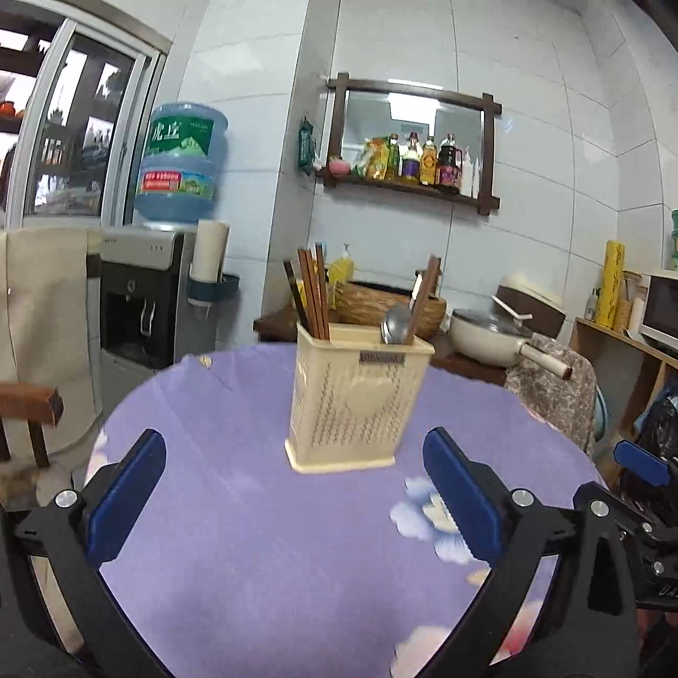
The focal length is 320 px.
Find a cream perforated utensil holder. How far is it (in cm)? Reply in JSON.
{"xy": [355, 387], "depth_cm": 31.4}
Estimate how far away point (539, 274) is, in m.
1.055
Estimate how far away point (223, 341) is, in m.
1.127
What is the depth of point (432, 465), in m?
0.102
